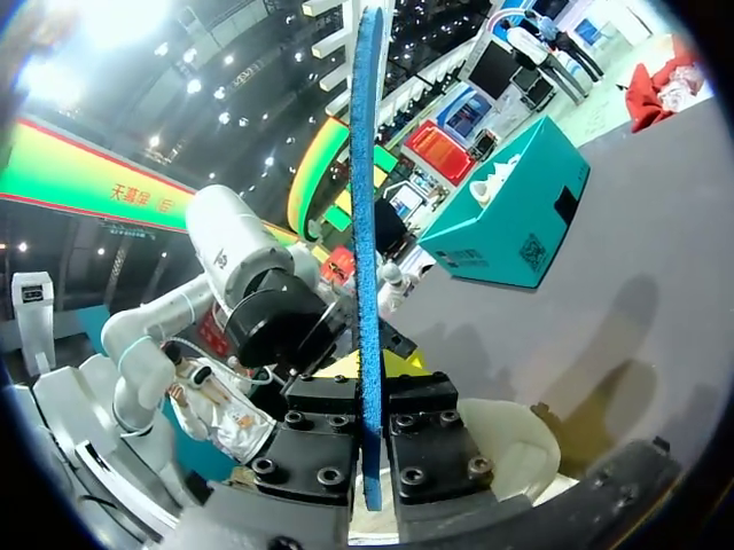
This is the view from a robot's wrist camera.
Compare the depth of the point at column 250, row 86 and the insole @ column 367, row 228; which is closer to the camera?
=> the insole @ column 367, row 228
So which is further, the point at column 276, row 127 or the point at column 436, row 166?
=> the point at column 436, row 166
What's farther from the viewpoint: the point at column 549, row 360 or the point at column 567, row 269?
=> the point at column 567, row 269
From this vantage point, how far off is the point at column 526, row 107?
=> about 4.25m
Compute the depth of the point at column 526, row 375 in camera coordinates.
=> about 0.21m
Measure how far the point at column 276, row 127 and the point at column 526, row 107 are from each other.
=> about 6.97m
